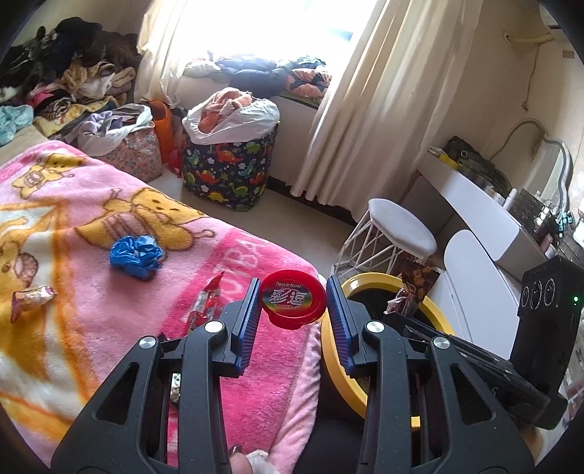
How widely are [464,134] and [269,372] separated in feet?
5.357

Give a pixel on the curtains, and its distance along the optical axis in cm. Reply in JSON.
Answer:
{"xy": [383, 91], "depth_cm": 99.6}

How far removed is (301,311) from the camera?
10.9 cm

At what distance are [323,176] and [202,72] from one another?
3.795 feet

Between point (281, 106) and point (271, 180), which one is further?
point (271, 180)

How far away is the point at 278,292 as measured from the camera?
113 millimetres

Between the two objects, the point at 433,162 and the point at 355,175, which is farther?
the point at 355,175

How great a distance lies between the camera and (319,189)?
1.391 meters

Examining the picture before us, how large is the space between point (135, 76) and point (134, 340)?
180.7 centimetres

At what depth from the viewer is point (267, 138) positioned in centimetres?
109.0

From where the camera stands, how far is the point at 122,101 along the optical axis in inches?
42.47

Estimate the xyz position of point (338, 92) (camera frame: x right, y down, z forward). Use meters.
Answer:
(0.244, -0.740, 1.010)

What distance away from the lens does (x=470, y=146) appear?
1.004 metres

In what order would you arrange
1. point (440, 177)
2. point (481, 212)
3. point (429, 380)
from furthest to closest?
1. point (440, 177)
2. point (481, 212)
3. point (429, 380)

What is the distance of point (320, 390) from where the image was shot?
232mm

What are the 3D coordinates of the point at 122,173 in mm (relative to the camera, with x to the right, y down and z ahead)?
(-365, -126, 369)

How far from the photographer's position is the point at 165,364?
0.063 meters

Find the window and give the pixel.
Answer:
(263,32)

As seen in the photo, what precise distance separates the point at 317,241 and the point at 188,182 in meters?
0.838
